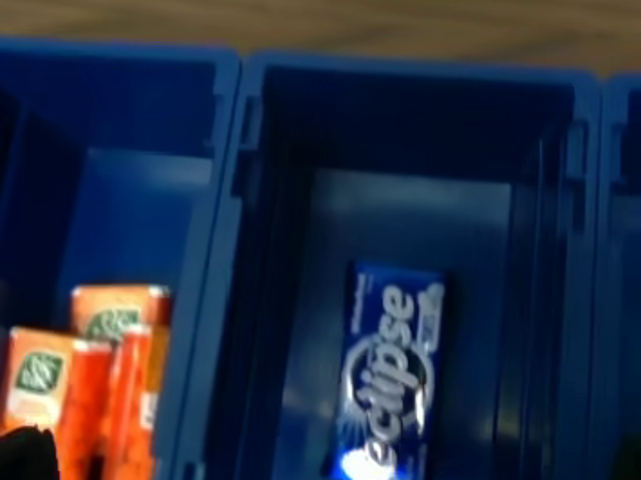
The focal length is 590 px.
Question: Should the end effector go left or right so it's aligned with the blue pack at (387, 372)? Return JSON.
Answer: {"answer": "right"}

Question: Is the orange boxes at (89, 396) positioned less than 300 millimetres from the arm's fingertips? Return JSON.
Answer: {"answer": true}

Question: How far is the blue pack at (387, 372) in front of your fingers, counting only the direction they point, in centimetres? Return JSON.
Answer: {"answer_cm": 8.9}

